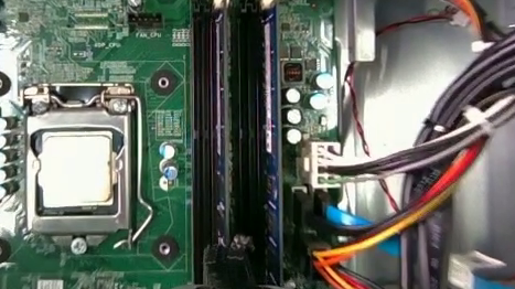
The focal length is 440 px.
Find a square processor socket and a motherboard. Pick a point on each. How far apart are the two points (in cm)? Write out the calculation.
Square processor socket: at (76, 177), depth ≈ 19.2 cm
Motherboard: at (60, 136), depth ≈ 19.3 cm
Offset across the image ≈ 1.9 cm
Depth offset = 19.3 - 19.2 = 0.1 cm
Straight-line distance = sqrt(offset across the image^2 + depth offset^2) = sqrt(1.9^2 + 0.1^2) = 1.9 cm
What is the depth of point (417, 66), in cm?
22.3
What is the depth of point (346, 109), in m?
0.21
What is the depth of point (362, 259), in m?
0.22
